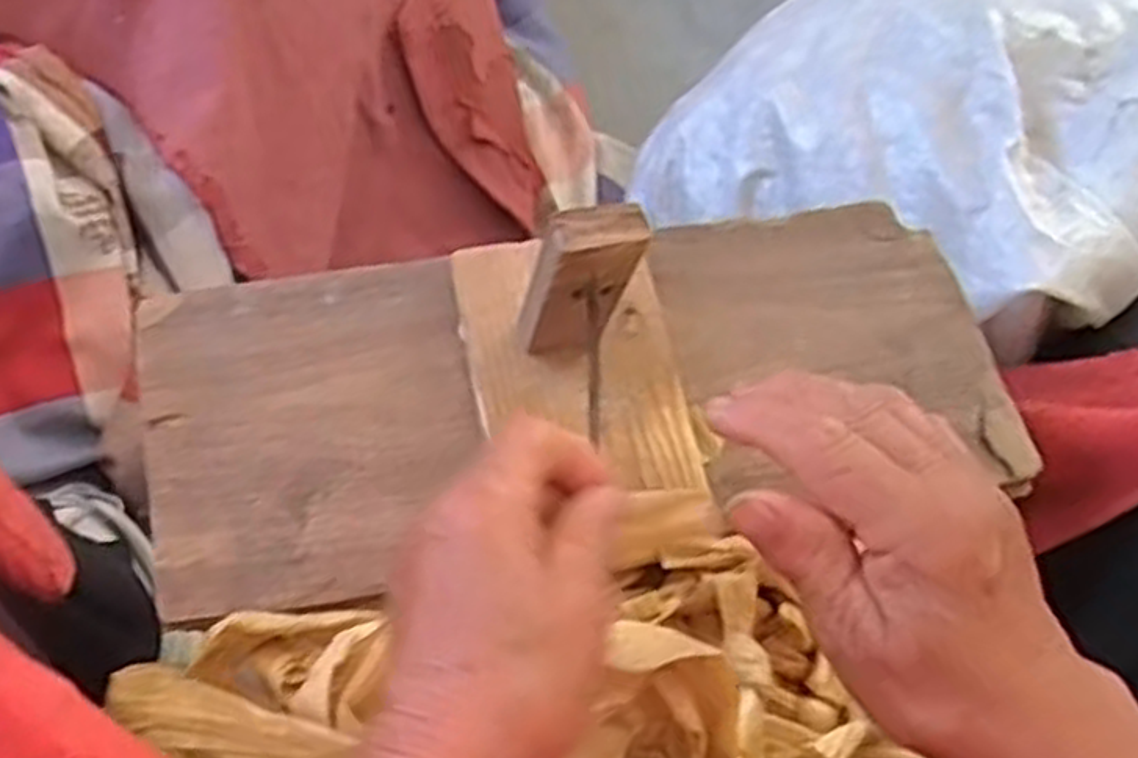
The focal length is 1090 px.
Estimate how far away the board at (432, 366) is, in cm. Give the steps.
Opposite edges: (143, 464), (984, 337)
Physical size ~ 34.7 cm
Size in pixels = sqrt((984 - 143)**2 + (464 - 337)**2) = 851 px
Distance = focal length * physical size / size in pixels = 1090 * 34.7 / 851 = 44.4 cm
